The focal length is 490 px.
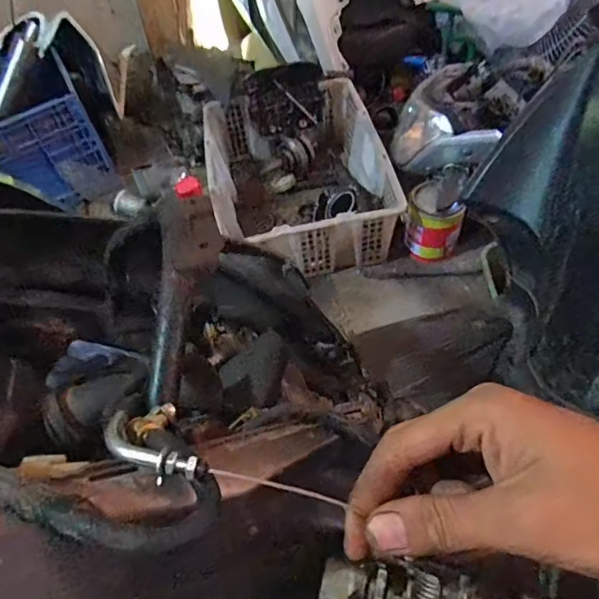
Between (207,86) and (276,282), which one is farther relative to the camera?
(207,86)

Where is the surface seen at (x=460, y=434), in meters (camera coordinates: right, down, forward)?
(0.071, 0.060, 0.214)

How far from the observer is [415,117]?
1022 millimetres

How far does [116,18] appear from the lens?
1351 mm

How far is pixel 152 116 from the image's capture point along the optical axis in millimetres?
1371

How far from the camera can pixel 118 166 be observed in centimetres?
125.7

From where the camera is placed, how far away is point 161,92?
130.0 cm

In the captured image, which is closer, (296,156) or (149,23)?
(296,156)

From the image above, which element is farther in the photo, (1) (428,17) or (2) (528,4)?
(1) (428,17)

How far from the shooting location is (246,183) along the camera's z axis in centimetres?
122.6

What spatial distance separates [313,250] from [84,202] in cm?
57.9

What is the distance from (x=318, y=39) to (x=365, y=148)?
28.5 cm

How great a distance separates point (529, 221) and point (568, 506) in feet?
1.64

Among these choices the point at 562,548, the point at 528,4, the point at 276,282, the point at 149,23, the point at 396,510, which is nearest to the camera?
the point at 562,548

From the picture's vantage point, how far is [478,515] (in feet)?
0.64

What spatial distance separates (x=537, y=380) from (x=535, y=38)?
2.802ft

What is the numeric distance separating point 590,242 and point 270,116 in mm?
835

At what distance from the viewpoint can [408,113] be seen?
1032 mm

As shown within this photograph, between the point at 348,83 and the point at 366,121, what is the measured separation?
156mm

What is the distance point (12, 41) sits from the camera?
3.857 ft

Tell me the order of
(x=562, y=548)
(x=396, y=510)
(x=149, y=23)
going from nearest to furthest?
(x=562, y=548)
(x=396, y=510)
(x=149, y=23)

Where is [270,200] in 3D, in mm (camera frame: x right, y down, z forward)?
(-71, -240, 1182)

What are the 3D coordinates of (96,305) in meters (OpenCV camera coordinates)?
(-0.198, 0.005, 0.473)
